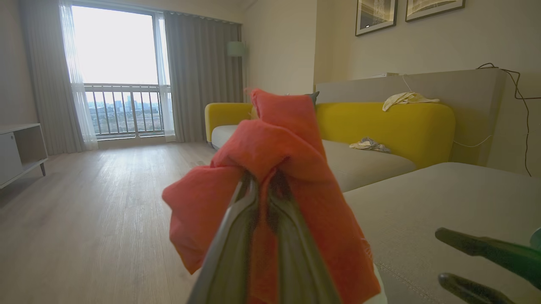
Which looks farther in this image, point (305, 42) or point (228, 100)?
point (228, 100)

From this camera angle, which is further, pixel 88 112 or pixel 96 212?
pixel 88 112

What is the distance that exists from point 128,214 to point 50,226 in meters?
0.396

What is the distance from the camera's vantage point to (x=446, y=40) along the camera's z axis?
151.9 cm

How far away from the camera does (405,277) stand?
1.278 ft

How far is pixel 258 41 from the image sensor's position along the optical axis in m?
3.411

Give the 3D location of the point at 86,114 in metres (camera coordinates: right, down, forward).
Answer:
(-2.548, -0.453, 2.817)

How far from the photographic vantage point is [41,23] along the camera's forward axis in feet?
7.738

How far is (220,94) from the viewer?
379.1 centimetres

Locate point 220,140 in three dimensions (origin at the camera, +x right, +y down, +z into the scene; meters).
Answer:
(-0.584, -0.073, 2.501)

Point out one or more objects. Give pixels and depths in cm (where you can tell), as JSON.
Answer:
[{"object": "red cloth", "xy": [278, 143]}, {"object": "low cabinet", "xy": [17, 147]}, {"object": "yellow sofa", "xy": [380, 122], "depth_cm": 142.3}]

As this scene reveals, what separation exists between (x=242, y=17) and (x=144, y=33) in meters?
1.645

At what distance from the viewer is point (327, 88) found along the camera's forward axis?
2167mm

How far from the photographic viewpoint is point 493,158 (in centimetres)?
123.1

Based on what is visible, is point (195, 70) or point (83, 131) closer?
point (83, 131)

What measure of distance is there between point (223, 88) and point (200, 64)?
21.62 inches

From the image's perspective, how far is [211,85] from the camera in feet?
12.091

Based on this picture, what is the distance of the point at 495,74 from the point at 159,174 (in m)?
2.560
